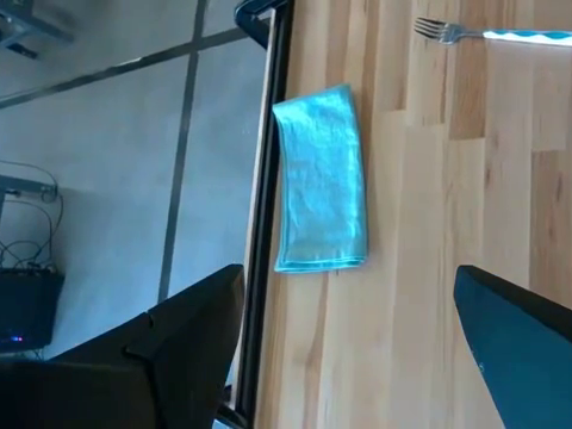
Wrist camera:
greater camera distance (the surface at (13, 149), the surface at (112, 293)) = surface at (13, 149)
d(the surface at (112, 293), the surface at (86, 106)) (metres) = 1.38
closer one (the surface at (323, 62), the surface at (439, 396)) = surface at (439, 396)
